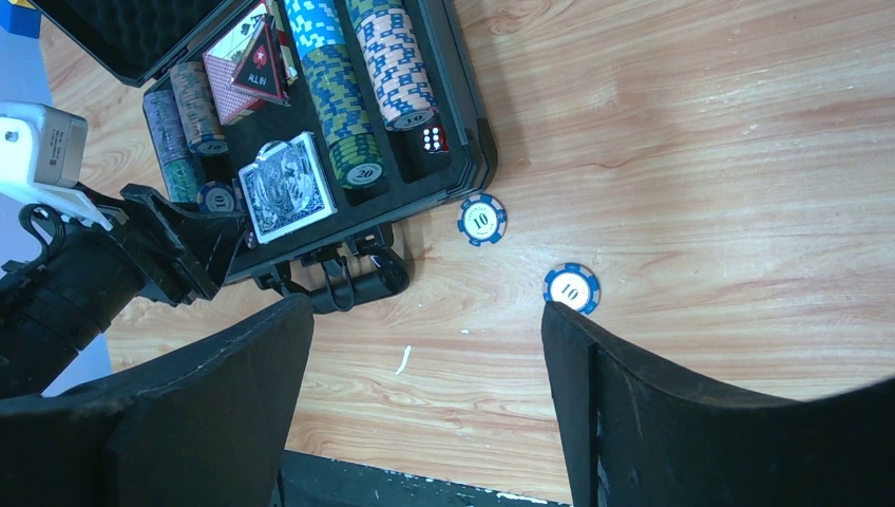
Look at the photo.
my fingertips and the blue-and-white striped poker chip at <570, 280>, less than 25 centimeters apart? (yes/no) Yes.
